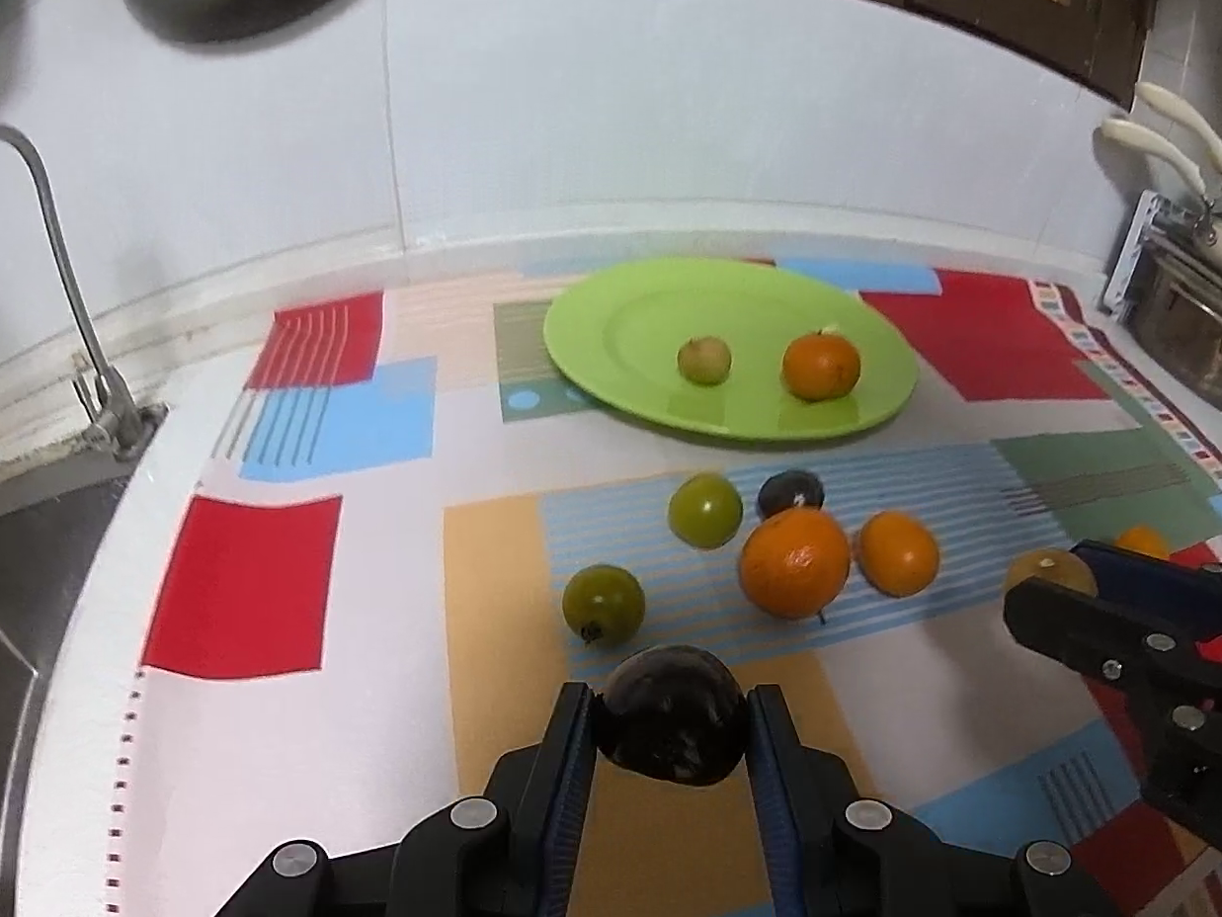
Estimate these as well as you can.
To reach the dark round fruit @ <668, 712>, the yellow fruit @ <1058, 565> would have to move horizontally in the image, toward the left.
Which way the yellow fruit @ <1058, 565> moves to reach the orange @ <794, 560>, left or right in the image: left.
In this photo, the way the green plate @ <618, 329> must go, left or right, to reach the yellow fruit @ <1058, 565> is right.
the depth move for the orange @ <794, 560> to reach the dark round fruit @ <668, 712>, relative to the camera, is closer
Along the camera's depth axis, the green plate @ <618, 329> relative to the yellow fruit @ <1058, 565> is farther.
